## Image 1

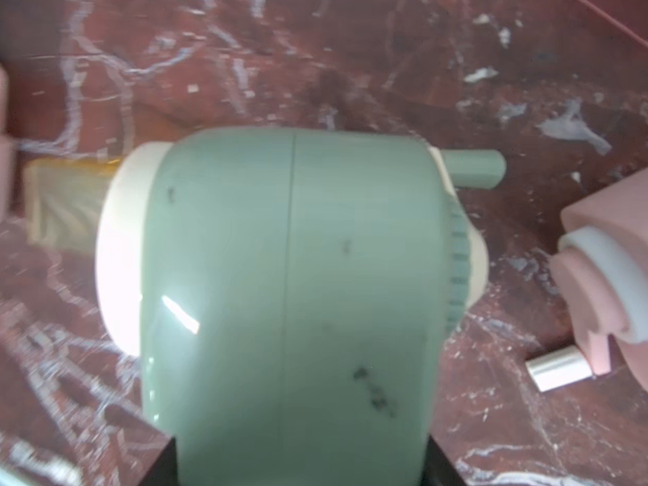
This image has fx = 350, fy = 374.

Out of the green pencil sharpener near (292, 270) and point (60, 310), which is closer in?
The green pencil sharpener near (292, 270)
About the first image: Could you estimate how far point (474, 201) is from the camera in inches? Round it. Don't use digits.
Six inches
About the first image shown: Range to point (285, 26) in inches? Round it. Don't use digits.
Six inches
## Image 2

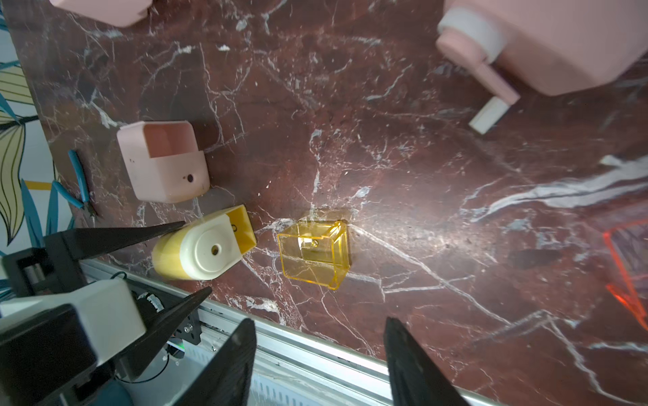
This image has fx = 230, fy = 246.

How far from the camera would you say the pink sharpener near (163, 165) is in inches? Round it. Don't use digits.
Nine inches
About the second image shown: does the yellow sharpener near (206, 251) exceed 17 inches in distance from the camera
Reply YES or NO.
NO
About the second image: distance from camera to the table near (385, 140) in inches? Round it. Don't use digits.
Seven inches
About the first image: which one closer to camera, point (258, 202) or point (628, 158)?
Point (258, 202)
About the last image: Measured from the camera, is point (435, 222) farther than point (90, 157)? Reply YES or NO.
NO
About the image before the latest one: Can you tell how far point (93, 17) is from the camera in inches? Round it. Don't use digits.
Six inches
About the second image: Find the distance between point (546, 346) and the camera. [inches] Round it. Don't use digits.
Seven inches
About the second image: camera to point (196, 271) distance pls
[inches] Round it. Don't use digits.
Eight inches
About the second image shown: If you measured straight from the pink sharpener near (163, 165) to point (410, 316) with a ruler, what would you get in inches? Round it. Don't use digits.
Eleven inches
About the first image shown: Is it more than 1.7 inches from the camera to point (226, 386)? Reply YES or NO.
YES
